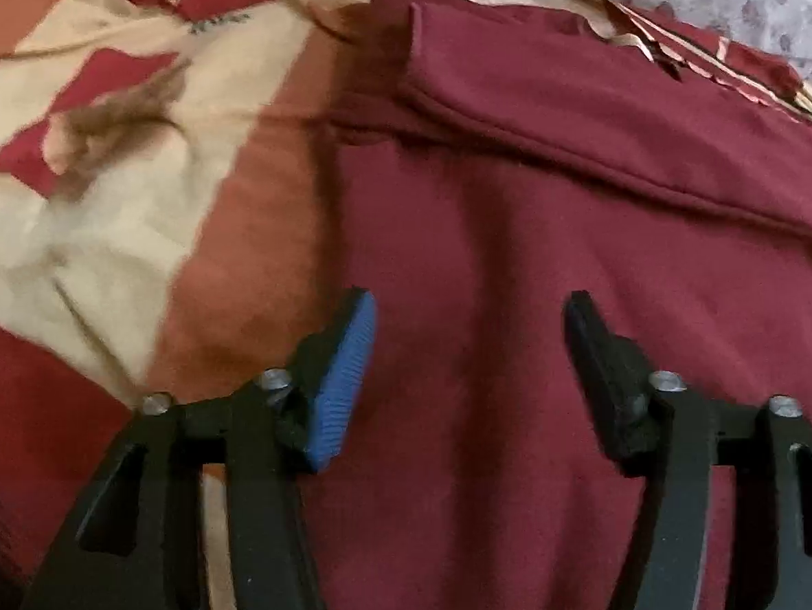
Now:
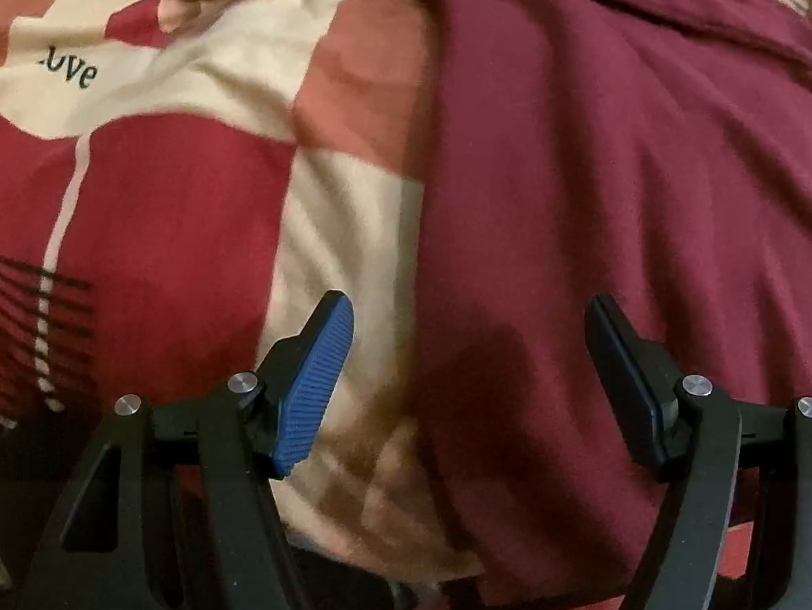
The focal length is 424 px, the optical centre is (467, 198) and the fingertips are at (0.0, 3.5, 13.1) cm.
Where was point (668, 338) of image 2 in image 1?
out of view
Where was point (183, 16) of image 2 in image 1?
[70, 157]
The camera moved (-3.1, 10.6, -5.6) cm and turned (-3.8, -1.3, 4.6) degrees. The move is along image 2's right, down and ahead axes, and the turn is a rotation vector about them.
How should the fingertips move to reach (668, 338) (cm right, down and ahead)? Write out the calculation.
Match in image 1: out of view, so can't triangulate
Estimated depth ~ 13.8 cm
Right of the camera ~ 7.5 cm
Down from the camera ~ 5.2 cm
From the fingertips = (right, down, depth) - fingertips = (7.5, 5.2, 13.8) - (0.0, 3.5, 13.1) = (7.5, 1.7, 0.7) cm
Between the fingers? no
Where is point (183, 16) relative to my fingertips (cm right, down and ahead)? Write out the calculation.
Match in image 1: (70, 157)
Lens distortion: too large to triangulate
Estimated depth ~ 21.9 cm
Right of the camera ~ -19.1 cm
Down from the camera ~ -12.3 cm
From the fingertips = (right, down, depth) - fingertips = (-19.1, -12.3, 21.9) - (0.0, 3.5, 13.1) = (-19.1, -15.8, 8.8) cm
Between the fingers? no
